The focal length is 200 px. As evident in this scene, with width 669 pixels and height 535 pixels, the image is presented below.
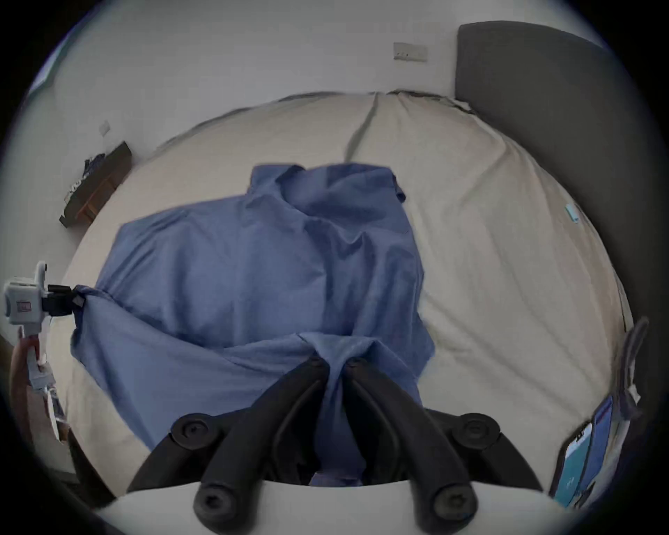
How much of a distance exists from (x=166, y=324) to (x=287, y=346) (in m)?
0.14

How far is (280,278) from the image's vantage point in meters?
0.17

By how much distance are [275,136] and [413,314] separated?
1.682 feet

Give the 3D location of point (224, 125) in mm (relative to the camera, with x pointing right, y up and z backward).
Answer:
(-489, 634, -645)

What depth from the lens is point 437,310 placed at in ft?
0.50

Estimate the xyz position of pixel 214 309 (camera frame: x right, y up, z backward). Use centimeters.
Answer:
(-11.1, -3.9, -16.0)

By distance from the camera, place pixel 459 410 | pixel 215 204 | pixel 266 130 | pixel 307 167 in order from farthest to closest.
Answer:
pixel 266 130, pixel 307 167, pixel 215 204, pixel 459 410

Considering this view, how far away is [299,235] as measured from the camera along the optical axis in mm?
182

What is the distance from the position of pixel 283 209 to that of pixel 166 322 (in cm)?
17.3

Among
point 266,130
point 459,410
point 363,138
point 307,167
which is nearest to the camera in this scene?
point 459,410

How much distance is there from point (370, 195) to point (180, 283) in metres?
0.24

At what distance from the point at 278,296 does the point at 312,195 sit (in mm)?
120

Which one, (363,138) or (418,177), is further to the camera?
(363,138)

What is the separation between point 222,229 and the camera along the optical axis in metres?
0.21

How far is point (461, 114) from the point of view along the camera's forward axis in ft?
1.72

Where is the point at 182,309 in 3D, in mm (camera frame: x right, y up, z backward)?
(-154, -43, -161)

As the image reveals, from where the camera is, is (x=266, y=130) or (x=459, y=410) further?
(x=266, y=130)

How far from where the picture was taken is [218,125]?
0.68 metres

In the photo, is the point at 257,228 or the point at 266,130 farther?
the point at 266,130

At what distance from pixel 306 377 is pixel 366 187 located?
0.21 meters

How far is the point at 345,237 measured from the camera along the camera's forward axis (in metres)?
0.18

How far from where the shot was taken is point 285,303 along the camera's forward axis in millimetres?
155

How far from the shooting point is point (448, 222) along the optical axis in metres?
0.21
